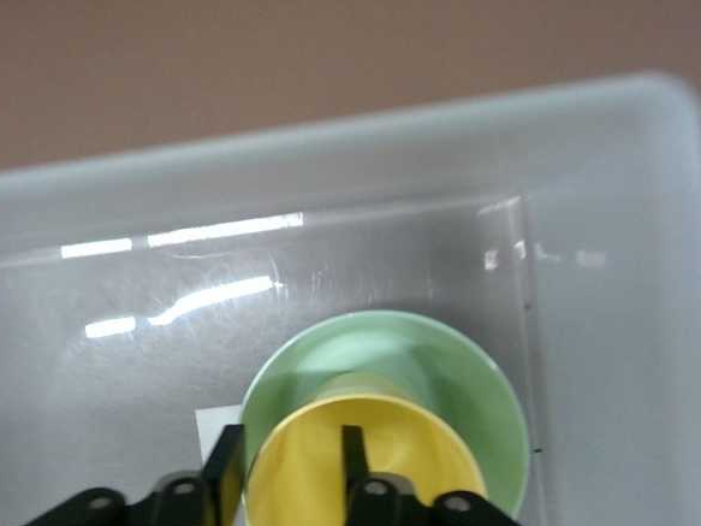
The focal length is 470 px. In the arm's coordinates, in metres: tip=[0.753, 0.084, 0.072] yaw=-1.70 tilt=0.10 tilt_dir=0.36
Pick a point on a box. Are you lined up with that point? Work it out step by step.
Box: at (292, 158)
Where the gripper would land: (296, 450)
Offset right in the image ~ 0.002 m
Offset up in the image ~ 0.114 m
Image right, in the arm's axes = (cos(yaw), sin(yaw)) = (cos(-1.70), sin(-1.70)) = (-0.129, -0.992)
Image up, in the arm's axes = (-sin(yaw), cos(yaw)) = (0.992, -0.129)
Move = offset right * image right + offset up * image up = 0.002 * (-0.129, -0.992) + 0.114 * (0.992, -0.129) = (0.113, -0.017) m
New position = tip + move = (0.753, 0.084) + (0.113, -0.017) = (0.866, 0.067) m
Length of the move = sqrt(0.113**2 + (-0.017)**2) = 0.114 m
Lined up (within 0.02 m)? 0.114 >= 0.02, so no
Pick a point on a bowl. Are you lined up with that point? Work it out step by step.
Bowl: at (413, 349)
Where the gripper would land: (296, 450)
Offset right in the image ~ 0.050 m
Offset up in the image ~ 0.037 m
Image right, in the arm's axes = (cos(yaw), sin(yaw)) = (cos(-1.70), sin(-1.70)) = (-0.129, -0.992)
Image up, in the arm's axes = (-sin(yaw), cos(yaw)) = (0.992, -0.129)
Move = offset right * image right + offset up * image up = 0.050 * (-0.129, -0.992) + 0.037 * (0.992, -0.129) = (0.030, -0.054) m
New position = tip + move = (0.753, 0.084) + (0.030, -0.054) = (0.783, 0.030) m
Length of the move = sqrt(0.030**2 + (-0.054)**2) = 0.062 m
Lined up (within 0.02 m)? 0.062 >= 0.02, so no
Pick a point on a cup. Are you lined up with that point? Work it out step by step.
Cup: at (423, 465)
Where the gripper would land: (296, 450)
Offset right in the image ~ 0.051 m
Offset up in the image ~ -0.009 m
Image right, in the arm's axes = (cos(yaw), sin(yaw)) = (cos(-1.70), sin(-1.70)) = (-0.129, -0.992)
Image up, in the arm's axes = (-sin(yaw), cos(yaw)) = (0.992, -0.129)
Move = offset right * image right + offset up * image up = 0.051 * (-0.129, -0.992) + (-0.009) * (0.992, -0.129) = (-0.016, -0.049) m
New position = tip + move = (0.753, 0.084) + (-0.016, -0.049) = (0.737, 0.035) m
Length of the move = sqrt((-0.016)**2 + (-0.049)**2) = 0.052 m
Lined up (within 0.02 m)? 0.052 >= 0.02, so no
